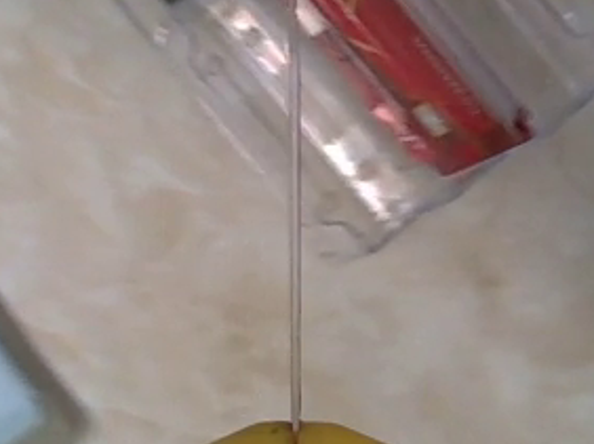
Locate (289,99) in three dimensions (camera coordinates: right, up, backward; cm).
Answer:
(-0.3, 4.3, -28.8)

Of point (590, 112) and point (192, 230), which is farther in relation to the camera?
point (590, 112)

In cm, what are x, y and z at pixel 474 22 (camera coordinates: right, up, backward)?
(4.8, 5.4, -22.0)

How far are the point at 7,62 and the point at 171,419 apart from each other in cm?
13.1

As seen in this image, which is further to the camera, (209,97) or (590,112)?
(590,112)

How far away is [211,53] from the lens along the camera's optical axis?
0.932 ft

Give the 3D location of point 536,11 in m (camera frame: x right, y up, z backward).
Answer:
(0.065, 0.058, -0.222)

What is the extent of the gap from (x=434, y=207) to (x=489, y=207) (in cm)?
2.1

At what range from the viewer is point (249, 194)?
28.5 centimetres

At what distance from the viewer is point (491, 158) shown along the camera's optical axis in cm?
23.5

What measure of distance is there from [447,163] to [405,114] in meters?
0.020

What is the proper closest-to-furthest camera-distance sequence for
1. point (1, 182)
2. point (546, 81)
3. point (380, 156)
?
point (546, 81) → point (1, 182) → point (380, 156)

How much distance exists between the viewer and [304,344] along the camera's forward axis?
286 mm

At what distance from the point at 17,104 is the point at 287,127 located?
91mm

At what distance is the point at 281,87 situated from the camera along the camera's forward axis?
288mm

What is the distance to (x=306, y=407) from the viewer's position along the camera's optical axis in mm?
285

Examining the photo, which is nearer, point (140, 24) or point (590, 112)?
point (140, 24)

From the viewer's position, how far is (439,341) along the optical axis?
0.294 m

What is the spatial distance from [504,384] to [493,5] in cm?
14.0

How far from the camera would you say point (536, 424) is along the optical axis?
0.980 feet

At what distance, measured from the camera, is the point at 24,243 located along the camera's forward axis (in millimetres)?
271

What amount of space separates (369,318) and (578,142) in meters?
0.103

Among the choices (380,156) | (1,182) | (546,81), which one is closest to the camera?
(546,81)
